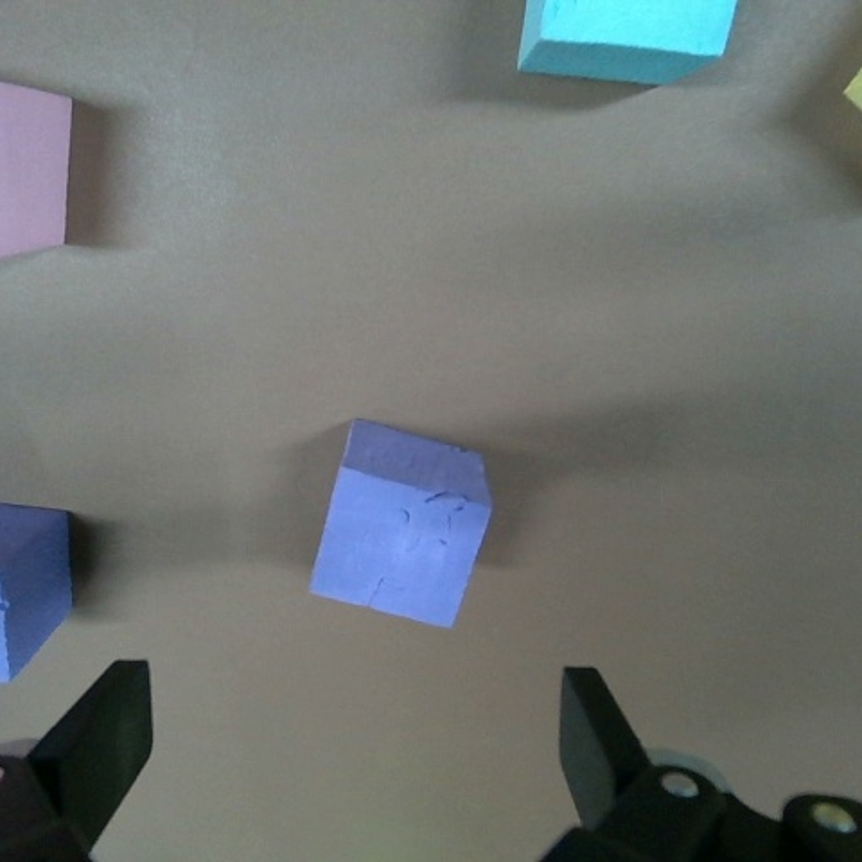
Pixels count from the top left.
**Exercise: find the lateral displacement from the fingertips to the light blue cube at (x=613, y=40).
A: right 7.7 centimeters B: left 7.7 centimeters**
A

**Is the light blue block at (x=408, y=512) on the gripper's right or left side?
A: right B: left**
A

**Looking at the wrist feed, should the fingers be moved up or down to point at the light blue block at (x=408, y=512)?
A: down B: up**
B

**How much more forward travel do the fingers need to be level with the light blue cube at (x=613, y=40)?
A: 4.9 centimeters B: 6.9 centimeters**
B

**If the hand keeps moving straight where it points, how far until the fingertips are level with the light blue block at (x=408, y=512)?
A: 11.1 centimeters B: 41.1 centimeters C: 26.5 centimeters D: 17.1 centimeters**
A

